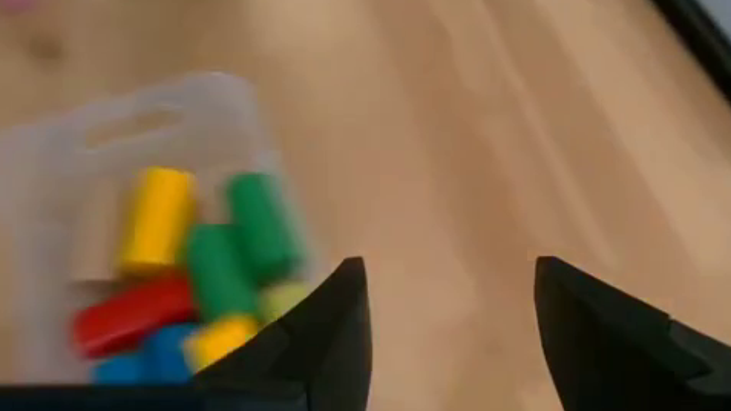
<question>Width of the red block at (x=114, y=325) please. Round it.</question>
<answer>approx. 3 cm</answer>
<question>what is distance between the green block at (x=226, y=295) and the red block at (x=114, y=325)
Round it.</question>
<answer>approx. 6 cm</answer>
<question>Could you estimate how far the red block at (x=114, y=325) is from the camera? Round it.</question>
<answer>approx. 26 cm</answer>
